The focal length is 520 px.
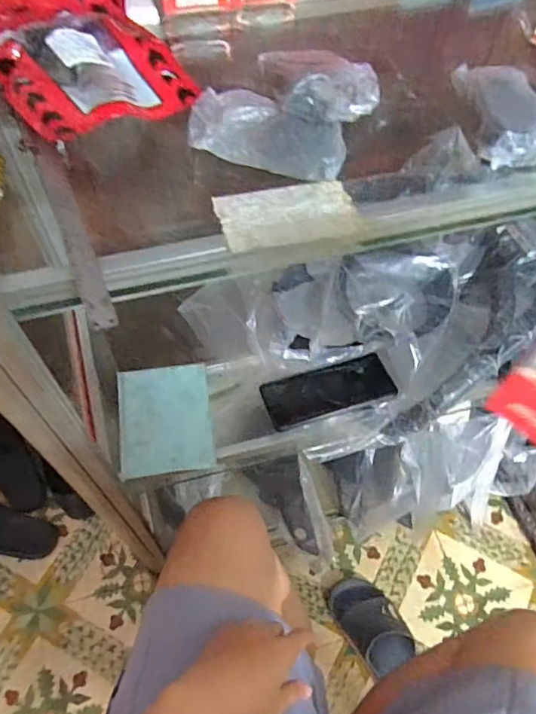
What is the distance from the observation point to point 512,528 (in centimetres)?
104.5

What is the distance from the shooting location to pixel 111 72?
0.389m

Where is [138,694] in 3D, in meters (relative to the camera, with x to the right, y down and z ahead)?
(-0.119, 0.311, 0.446)

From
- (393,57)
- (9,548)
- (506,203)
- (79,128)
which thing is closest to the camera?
(79,128)

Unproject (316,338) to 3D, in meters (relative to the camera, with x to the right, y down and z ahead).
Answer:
(0.061, -0.021, 0.678)

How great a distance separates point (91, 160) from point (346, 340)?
405 millimetres

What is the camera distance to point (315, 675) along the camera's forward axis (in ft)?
1.739

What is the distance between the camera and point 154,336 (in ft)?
3.668

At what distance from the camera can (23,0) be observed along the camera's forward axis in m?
0.416

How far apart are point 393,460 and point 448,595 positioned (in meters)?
0.288

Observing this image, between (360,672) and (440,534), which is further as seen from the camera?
(440,534)

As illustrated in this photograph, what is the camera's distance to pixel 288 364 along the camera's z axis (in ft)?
2.342

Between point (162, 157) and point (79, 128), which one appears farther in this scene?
point (162, 157)

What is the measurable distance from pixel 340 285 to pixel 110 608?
0.719m

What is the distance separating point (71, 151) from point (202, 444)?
1.279 feet

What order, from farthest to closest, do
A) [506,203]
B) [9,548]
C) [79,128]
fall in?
1. [9,548]
2. [506,203]
3. [79,128]

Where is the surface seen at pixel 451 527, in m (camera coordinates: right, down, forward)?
(0.377, 0.352, 1.056)

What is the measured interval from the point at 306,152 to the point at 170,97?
0.384 ft

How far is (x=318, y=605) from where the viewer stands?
961 mm

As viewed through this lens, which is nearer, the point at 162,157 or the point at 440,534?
the point at 162,157

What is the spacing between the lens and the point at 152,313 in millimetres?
1099

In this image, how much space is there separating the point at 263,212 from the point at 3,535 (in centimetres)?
92.2

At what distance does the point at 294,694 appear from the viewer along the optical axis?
43.1 centimetres
